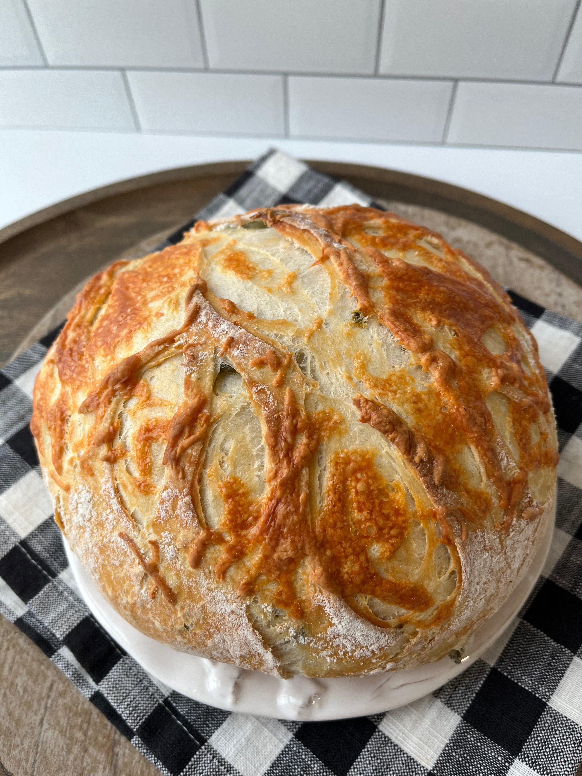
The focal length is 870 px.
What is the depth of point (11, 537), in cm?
44.6
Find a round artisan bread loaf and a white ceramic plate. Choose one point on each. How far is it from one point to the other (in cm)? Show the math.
Round artisan bread loaf: pixel (299, 441), depth ≈ 37.0 cm
White ceramic plate: pixel (297, 687), depth ≈ 39.7 cm
Difference in the image plane ≈ 11.4 cm
Depth difference = 39.7 - 37.0 = 2.7 cm
Straight-line distance = √(difference in the image plane² + depth difference²) = √(11.4² + 2.7²) = 11.7 cm
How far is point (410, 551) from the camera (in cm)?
37.0
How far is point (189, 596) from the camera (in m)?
0.372
